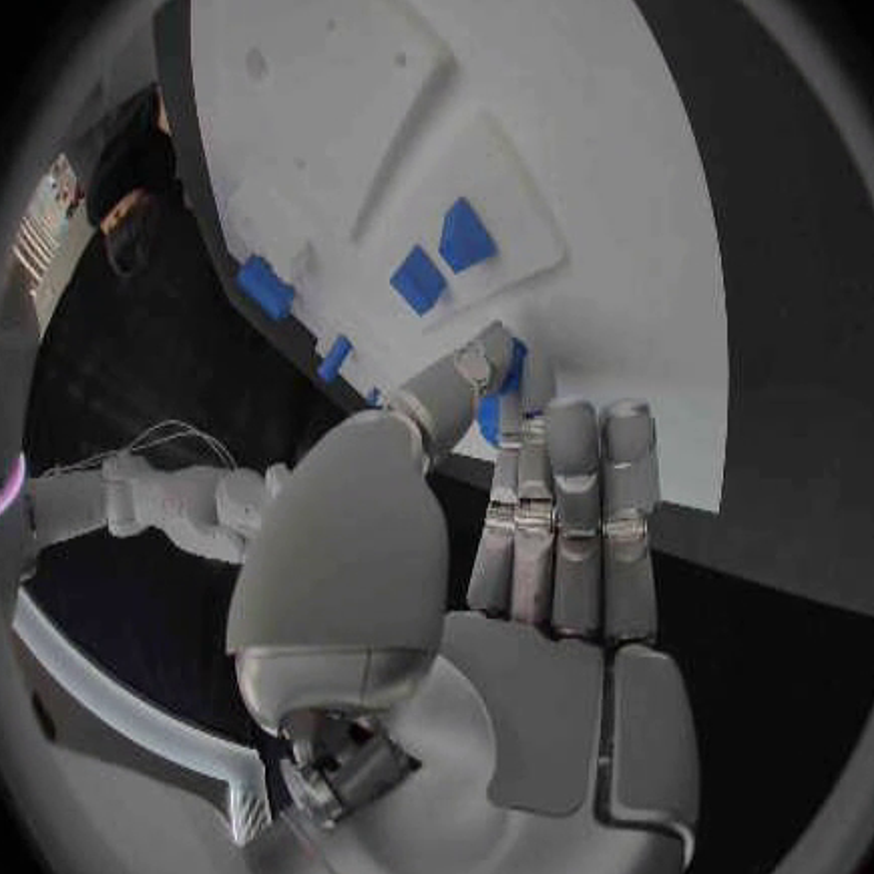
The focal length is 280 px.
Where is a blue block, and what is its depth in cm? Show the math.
Pixel: (465, 242)
Edge pixels: (446, 213), (477, 263)
Size in the image = sqrt((477 - 446)^2 + (263 - 213)^2) = 59 px
True size: about 1.9 cm
Distance from the camera = focal length * true size / size in the image = 280 * 1.9 / 59 = 9.0 cm
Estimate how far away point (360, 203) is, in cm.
10.9
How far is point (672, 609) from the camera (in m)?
0.360
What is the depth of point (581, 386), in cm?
14.3
